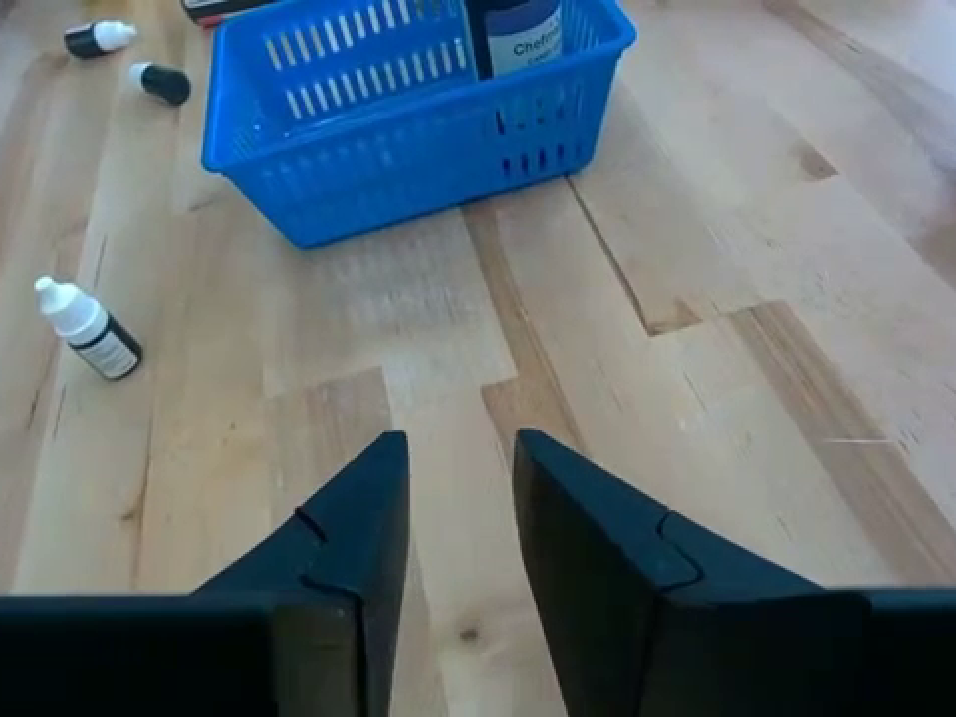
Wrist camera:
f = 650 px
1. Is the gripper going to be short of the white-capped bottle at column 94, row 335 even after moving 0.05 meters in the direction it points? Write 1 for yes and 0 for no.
1
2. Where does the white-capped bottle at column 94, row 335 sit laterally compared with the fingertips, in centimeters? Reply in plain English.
The side-to-side move that centers the gripper on the white-capped bottle at column 94, row 335 is 12.7 centimeters left.
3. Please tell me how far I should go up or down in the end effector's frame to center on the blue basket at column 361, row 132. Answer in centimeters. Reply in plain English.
The up/down move of the end effector in its own frame that lines it up with the blue basket at column 361, row 132 is 5.0 centimeters up.
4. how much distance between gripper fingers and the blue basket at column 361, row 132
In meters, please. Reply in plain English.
The blue basket at column 361, row 132 lies roughly 0.149 meters from the fingertips.
